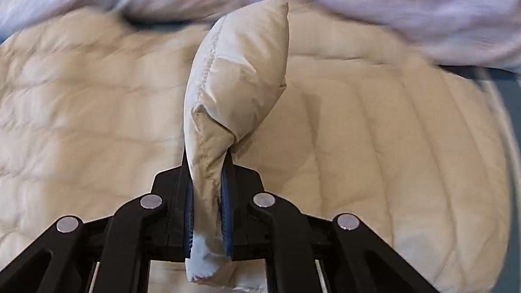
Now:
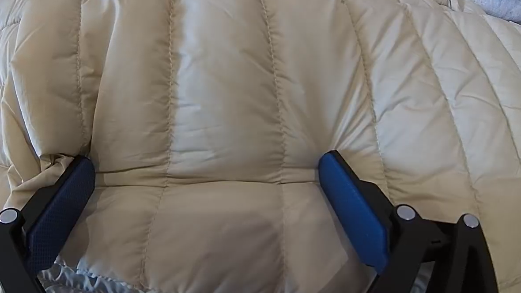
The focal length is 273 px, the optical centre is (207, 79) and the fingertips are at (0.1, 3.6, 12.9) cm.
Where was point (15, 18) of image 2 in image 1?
[45, 78]
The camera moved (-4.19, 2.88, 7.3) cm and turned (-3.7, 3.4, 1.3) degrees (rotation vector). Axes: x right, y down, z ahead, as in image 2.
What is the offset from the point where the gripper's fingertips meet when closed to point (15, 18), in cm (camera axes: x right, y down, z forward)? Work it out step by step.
Match in image 1: (45, 78)
Lens distortion: too large to triangulate
Depth ~ 13.9 cm
Right of the camera ~ -12.2 cm
Down from the camera ~ -3.9 cm
From the fingertips = (right, down, depth) - fingertips = (-12.2, -3.9, 13.9) - (0.1, 3.6, 12.9) = (-12.3, -7.5, 1.0) cm
Is that point where the fingertips would close? no
